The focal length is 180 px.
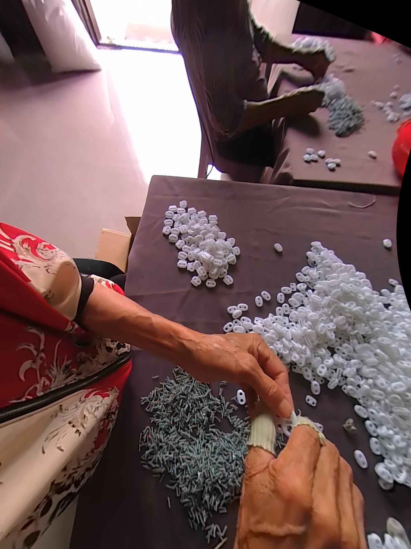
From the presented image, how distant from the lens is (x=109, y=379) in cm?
28.5

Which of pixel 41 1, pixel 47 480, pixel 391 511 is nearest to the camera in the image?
pixel 47 480

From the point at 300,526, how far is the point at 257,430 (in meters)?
0.056

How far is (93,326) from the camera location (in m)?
0.263

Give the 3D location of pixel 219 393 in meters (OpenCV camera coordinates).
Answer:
(0.025, 0.219, 0.332)

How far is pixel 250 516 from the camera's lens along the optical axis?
12.9 centimetres

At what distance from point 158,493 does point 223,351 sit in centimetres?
29.2

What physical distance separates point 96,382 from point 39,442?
87 millimetres

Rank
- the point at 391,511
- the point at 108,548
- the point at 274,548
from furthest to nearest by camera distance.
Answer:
the point at 391,511 > the point at 108,548 > the point at 274,548

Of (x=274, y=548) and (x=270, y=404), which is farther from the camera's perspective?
(x=270, y=404)

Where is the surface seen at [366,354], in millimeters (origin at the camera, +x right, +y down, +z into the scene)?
(309, 153, 345)

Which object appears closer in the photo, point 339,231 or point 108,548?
point 108,548

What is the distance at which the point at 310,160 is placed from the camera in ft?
1.708

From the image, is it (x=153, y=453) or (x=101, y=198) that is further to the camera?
(x=101, y=198)

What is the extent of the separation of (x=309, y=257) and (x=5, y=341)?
51.7 centimetres

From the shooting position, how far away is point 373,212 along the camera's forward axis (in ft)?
1.578

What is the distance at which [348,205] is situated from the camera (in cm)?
48.3

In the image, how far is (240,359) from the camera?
178 mm

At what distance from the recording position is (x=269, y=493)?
0.128 meters

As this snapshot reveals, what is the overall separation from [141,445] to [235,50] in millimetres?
848

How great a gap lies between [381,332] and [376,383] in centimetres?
9.3

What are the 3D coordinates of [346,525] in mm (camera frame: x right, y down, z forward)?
(92, 164, 118)

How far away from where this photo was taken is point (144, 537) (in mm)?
249
